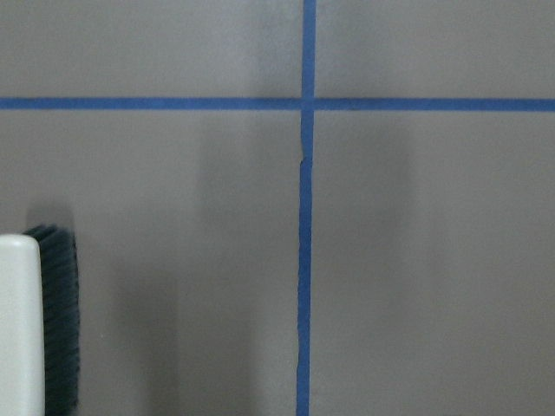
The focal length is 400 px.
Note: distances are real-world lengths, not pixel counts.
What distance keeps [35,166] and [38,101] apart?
0.174 ft

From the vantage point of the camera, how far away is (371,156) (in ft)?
1.037

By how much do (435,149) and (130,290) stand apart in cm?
26.6

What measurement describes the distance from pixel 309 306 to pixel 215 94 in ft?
0.602

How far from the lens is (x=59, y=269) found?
31.5cm

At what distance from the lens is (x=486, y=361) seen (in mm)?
309

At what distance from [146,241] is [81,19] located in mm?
189

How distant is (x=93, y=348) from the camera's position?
0.317 m

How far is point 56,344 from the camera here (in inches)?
12.39

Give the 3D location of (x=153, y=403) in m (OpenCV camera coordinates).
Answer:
(-0.099, 0.155, 0.315)

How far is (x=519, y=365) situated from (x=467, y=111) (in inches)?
7.92

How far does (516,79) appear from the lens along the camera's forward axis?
1.033 ft

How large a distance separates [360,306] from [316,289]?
0.036 m

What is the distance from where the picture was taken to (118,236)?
320 millimetres

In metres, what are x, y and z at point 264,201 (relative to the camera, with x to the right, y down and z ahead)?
(-0.011, -0.004, 0.317)

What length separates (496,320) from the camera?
0.310m

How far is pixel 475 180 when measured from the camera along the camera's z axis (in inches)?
12.34

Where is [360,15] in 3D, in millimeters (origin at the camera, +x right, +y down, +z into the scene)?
(65, -153, 320)
